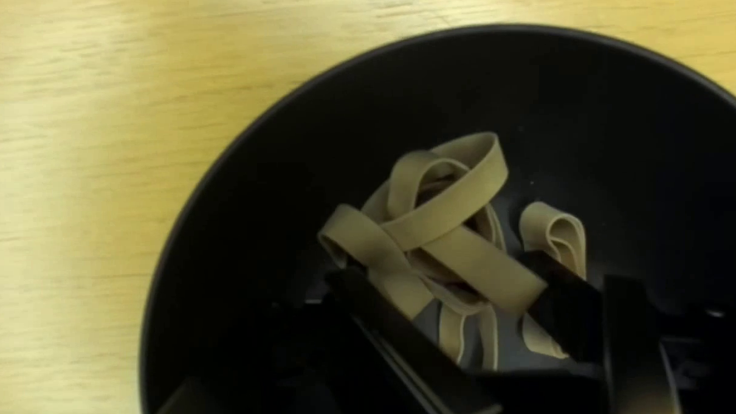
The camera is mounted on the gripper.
The front-to-back separation from the surface at (394, 264) back to the surface at (22, 228) is 1.1 inches.
The depth of the surface at (82, 281) is 7.0 inches.
The depth of the surface at (146, 211) is 6.9 inches.
The range from the camera to the surface at (4, 124) is 6.8 inches.
distance from the surface at (22, 228) to the surface at (4, 124) is roughly 1.6 inches
Along the camera's viewing axis, the surface at (346, 28) is 6.5 inches out.
Between the surface at (394, 264) and the surface at (82, 281), the distance is 5.0 inches.
As the crow flies, the surface at (334, 29) to the surface at (346, 28) is 0.2 inches.
